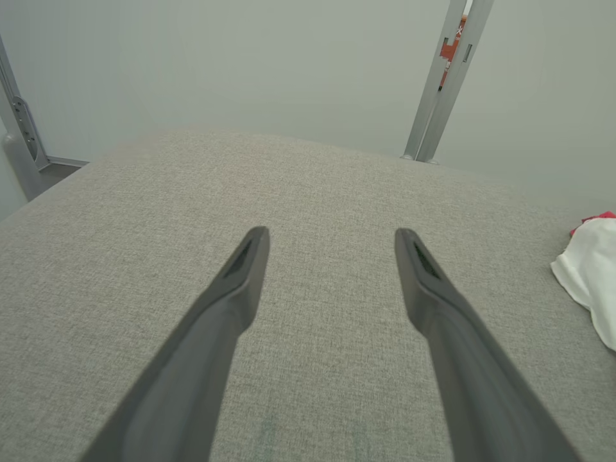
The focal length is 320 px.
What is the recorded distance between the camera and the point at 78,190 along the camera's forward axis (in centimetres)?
31.3

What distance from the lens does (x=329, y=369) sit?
0.19m

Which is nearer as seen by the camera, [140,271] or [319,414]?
[319,414]

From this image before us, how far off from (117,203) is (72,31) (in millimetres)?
657

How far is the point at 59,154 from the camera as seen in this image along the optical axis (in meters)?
0.86

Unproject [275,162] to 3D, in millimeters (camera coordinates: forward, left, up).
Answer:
(377, 39, 84)

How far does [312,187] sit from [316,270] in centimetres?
12.0

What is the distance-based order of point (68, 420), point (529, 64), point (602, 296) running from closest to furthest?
1. point (68, 420)
2. point (602, 296)
3. point (529, 64)

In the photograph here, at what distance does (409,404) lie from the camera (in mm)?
181

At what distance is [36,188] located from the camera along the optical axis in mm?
659

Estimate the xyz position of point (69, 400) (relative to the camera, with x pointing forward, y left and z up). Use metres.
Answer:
(0.170, 0.127, -0.091)

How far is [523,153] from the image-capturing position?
71.7 centimetres

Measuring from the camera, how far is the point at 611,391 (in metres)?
0.19

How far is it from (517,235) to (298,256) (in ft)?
0.74

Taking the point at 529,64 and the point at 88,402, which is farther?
the point at 529,64

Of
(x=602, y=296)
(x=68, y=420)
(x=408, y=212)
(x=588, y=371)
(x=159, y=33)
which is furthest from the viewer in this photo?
(x=159, y=33)

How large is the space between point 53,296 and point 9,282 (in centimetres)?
3.9

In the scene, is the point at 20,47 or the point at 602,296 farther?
the point at 20,47

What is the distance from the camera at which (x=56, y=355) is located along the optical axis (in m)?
0.18

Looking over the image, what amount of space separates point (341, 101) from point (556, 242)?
535 mm

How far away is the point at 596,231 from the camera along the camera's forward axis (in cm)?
25.4

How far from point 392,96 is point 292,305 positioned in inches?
24.30

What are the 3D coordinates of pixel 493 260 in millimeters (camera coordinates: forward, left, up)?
(274, -167, -27)
